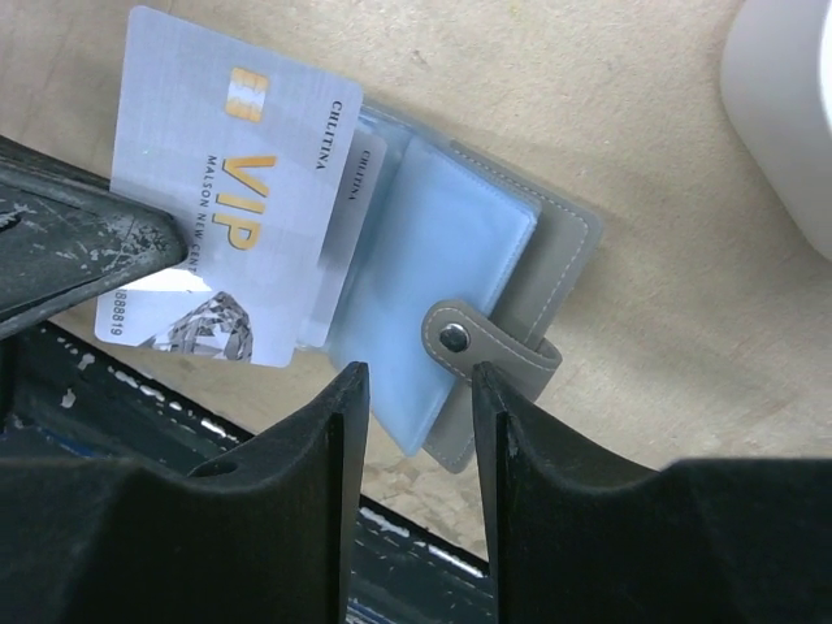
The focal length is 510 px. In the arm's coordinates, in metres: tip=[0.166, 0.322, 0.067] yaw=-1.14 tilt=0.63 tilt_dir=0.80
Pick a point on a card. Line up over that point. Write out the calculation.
Card: pixel (235, 133)
Going straight down, the gripper lands at: (428, 361)
Error right in the image: about -0.039 m
Error up in the image: about 0.066 m
Image right, in the arm's axes = (cos(yaw), sin(yaw)) = (cos(-1.14), sin(-1.14)) = (0.418, -0.909)
Image up, in the arm's axes = (-sin(yaw), cos(yaw)) = (0.909, 0.418)
Move = error right * image right + error up * image up = -0.039 * (0.418, -0.909) + 0.066 * (0.909, 0.418) = (0.044, 0.063) m
Goal = tip + move = (0.166, 0.322) + (0.044, 0.063) = (0.210, 0.385) m
Distance to move = sqrt(0.044^2 + 0.063^2) = 0.077 m
Lined up before the move (within 0.02 m)? 0.077 >= 0.02, so no
